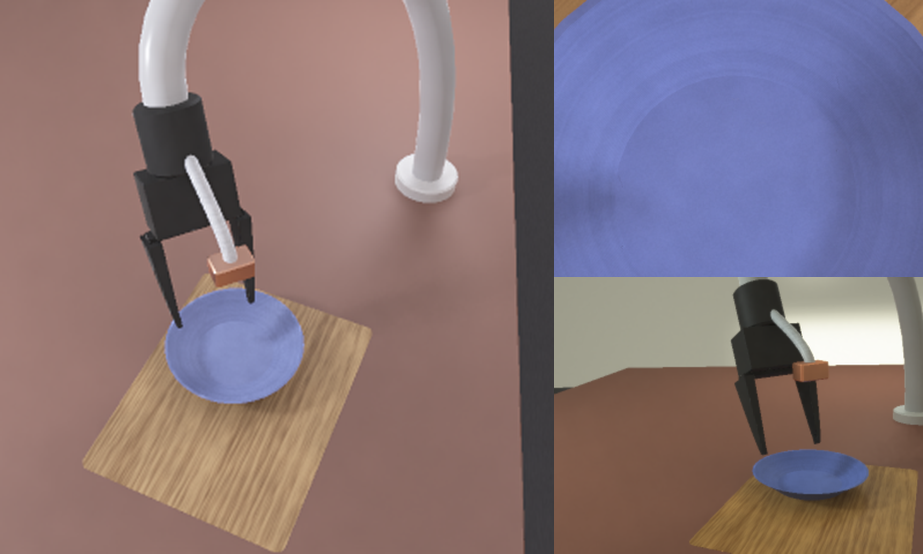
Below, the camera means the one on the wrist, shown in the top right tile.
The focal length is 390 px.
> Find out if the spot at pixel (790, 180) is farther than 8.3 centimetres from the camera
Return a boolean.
True
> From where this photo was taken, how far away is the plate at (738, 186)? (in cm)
Maybe 14.7 centimetres.
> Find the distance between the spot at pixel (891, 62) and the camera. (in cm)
About 13.7 centimetres from the camera.
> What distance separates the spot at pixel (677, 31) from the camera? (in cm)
14.4 centimetres, roughly.
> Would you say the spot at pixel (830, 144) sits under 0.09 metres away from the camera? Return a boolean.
False
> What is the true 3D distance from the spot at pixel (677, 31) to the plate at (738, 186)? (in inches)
Approximately 2.4 inches.
